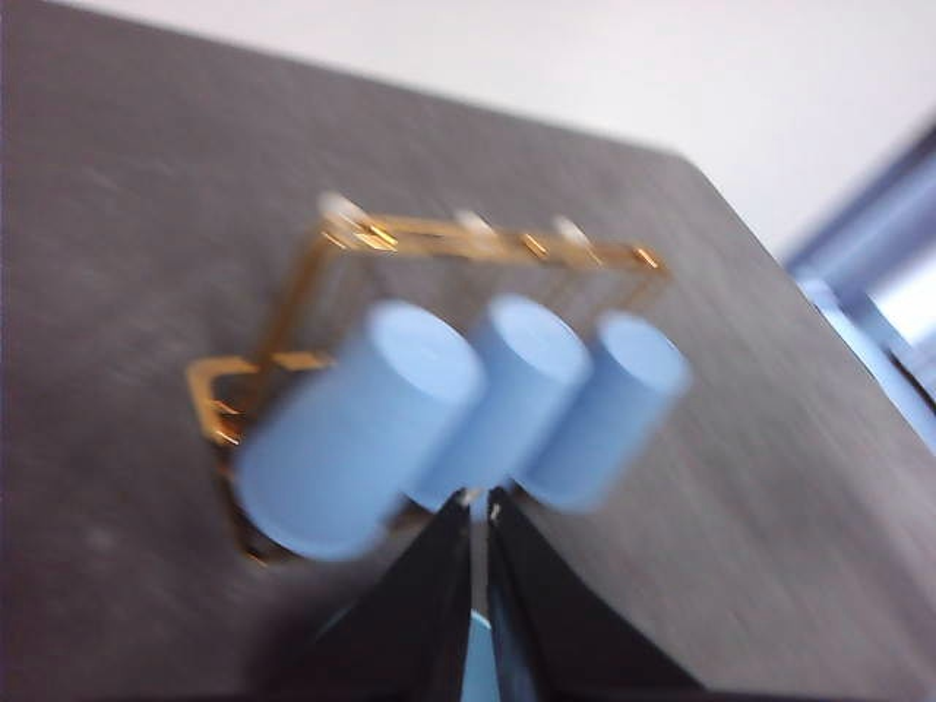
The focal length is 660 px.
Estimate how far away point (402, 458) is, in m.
0.290
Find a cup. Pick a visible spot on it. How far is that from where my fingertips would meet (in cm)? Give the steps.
Where the fingertips would meet: pixel (484, 511), depth ≈ 12.3 cm
Cup: pixel (323, 471), depth ≈ 29.1 cm
Forward = object depth - fingertip depth = 29.1 - 12.3 = 16.8 cm
Right of the fingertips ≈ -6.9 cm
Down from the fingertips ≈ 2.3 cm
Total distance = sqrt(forward^2 + right^2 + down^2) = sqrt(16.8^2 + (-6.9)^2 + 2.3^2) = 18.3 cm
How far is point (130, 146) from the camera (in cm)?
48.3
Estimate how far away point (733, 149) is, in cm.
110.8
